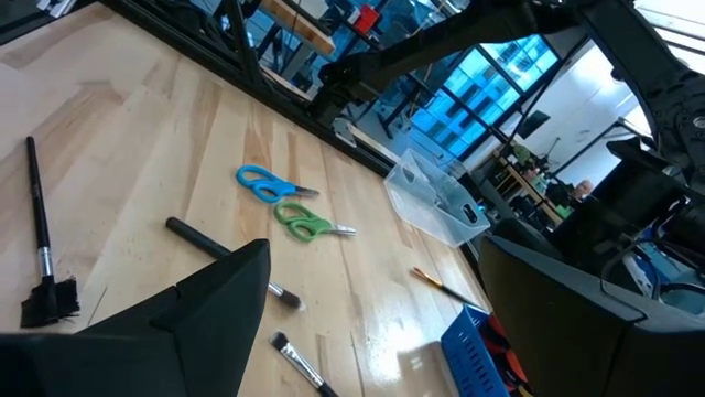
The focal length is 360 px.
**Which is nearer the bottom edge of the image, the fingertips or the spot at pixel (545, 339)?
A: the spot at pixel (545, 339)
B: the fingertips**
A

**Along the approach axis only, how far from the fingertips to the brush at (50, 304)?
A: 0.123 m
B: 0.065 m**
B

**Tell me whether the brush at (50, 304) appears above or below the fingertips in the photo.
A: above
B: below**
B

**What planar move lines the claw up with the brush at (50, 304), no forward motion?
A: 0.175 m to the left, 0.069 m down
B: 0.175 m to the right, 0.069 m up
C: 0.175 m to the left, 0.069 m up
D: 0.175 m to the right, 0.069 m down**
A

